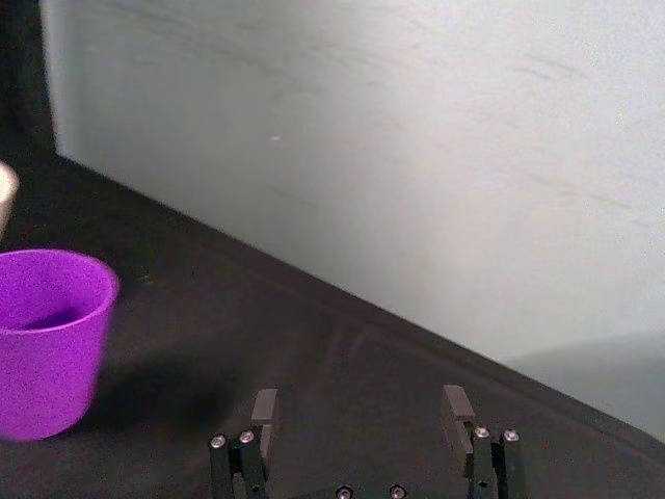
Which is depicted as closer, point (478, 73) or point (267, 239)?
point (478, 73)

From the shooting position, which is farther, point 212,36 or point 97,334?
point 212,36

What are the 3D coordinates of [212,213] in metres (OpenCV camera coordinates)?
(-0.244, -0.074, 0.836)

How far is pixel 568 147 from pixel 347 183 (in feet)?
1.127

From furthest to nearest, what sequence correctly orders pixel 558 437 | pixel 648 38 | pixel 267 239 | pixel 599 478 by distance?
pixel 267 239 > pixel 648 38 > pixel 558 437 > pixel 599 478

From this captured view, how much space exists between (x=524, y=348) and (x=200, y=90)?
749 millimetres

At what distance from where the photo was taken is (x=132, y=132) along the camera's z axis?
2.714 ft

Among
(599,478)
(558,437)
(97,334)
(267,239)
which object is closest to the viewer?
(97,334)

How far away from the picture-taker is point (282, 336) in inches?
14.23

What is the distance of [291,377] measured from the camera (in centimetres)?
33.3

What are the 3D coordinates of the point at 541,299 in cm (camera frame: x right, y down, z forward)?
(35.3, 8.4, 68.4)

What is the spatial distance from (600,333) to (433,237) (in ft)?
1.033

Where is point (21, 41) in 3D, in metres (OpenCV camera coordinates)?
(-0.543, -0.366, 0.711)

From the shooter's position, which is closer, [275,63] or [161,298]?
[161,298]

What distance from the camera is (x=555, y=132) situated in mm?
588

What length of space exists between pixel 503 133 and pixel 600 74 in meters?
0.137

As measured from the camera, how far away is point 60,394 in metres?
0.214

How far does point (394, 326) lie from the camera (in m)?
0.411

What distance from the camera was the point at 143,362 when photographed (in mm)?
306

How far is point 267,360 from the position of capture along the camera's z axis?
339 mm

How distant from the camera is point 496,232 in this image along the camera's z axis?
0.668 meters

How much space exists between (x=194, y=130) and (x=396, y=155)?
0.389 meters

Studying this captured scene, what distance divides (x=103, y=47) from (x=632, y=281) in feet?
3.337
